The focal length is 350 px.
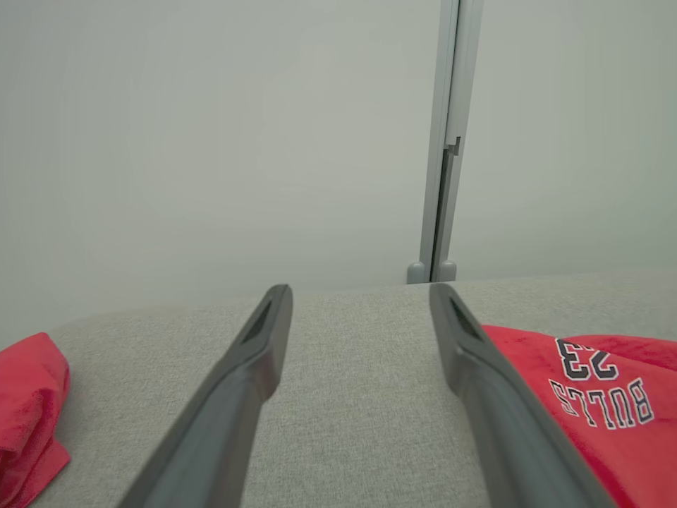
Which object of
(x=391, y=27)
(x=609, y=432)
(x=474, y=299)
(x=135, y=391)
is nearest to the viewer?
(x=609, y=432)

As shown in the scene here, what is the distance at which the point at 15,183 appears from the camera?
2.094 ft

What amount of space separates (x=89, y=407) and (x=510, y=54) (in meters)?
0.770

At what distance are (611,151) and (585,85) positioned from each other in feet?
0.518

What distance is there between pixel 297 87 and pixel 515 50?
15.57 inches

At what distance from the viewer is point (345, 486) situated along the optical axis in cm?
20.0

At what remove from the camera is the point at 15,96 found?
584 mm

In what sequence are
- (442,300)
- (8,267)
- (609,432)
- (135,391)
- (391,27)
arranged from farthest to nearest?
(8,267), (391,27), (135,391), (609,432), (442,300)

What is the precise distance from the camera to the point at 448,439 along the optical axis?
0.723 ft

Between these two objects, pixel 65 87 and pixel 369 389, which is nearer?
pixel 369 389

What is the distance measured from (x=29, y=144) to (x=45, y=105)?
2.94 inches

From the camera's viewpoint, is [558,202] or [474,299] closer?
[474,299]

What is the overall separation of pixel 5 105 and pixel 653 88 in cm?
118.1

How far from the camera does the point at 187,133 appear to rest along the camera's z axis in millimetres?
630

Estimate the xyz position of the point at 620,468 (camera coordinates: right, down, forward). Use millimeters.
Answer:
(150, 115, 162)

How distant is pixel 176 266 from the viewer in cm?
72.8

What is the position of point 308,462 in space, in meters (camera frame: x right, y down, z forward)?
(-0.019, 0.133, 0.215)

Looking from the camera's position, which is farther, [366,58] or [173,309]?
[366,58]

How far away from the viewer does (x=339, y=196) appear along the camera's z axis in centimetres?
69.4

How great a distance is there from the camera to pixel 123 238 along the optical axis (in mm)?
697

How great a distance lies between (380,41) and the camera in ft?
1.936

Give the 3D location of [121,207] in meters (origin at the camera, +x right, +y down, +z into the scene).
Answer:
(-0.400, -0.086, 0.672)

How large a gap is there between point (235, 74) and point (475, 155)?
46.2 cm
